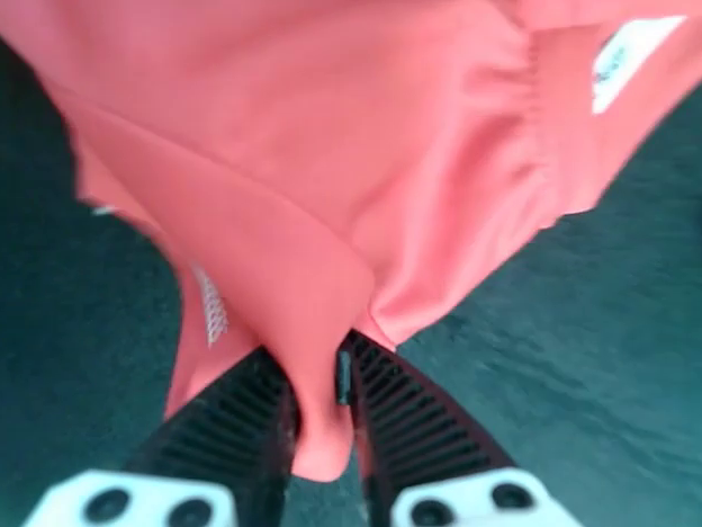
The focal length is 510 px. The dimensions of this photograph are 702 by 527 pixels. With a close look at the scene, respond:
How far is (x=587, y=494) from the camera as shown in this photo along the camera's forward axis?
223mm

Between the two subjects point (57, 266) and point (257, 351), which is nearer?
point (257, 351)

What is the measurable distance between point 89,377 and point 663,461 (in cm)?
23.3

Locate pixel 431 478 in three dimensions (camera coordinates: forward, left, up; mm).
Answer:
(83, -13, -34)

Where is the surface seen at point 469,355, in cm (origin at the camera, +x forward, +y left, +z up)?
(19.2, -4.4, -3.4)

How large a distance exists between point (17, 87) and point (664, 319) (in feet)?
0.748

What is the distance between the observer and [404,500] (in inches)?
2.98

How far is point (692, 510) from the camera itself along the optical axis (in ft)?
0.746

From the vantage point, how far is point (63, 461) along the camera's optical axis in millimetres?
212

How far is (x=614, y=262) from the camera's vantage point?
0.177 metres

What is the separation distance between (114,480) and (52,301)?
0.128 meters

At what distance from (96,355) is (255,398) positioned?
0.117m

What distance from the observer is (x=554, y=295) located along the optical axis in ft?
0.596

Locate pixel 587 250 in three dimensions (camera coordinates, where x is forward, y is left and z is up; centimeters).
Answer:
(17.4, -8.0, 0.4)

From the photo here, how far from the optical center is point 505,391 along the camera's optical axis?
0.653ft

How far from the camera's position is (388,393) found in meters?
0.103

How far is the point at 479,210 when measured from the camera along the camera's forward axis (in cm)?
15.3

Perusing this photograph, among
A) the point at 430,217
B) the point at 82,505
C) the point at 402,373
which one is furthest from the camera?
the point at 430,217

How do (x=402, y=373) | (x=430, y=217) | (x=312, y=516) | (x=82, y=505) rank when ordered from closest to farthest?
(x=82, y=505), (x=402, y=373), (x=430, y=217), (x=312, y=516)

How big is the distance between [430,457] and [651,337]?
14.1 centimetres

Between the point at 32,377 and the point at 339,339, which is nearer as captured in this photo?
the point at 339,339

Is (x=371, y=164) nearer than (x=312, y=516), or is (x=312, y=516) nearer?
(x=371, y=164)

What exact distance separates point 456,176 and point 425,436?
8.4 cm
